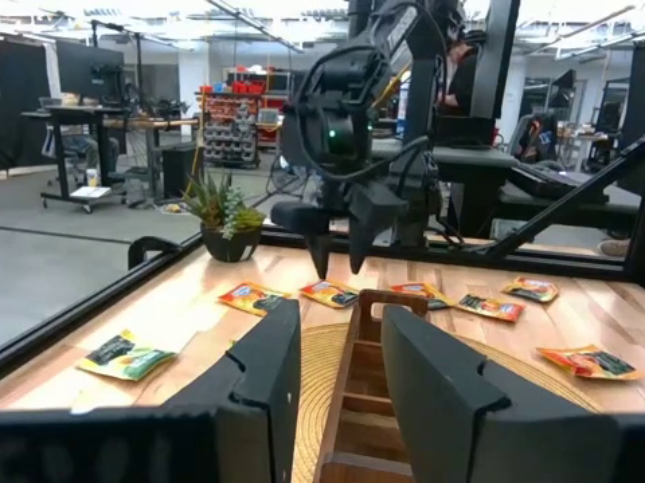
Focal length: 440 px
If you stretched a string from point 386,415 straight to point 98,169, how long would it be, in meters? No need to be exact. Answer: 4.2 meters
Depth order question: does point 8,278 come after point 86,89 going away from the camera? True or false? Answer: false
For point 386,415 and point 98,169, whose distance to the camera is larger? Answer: point 98,169
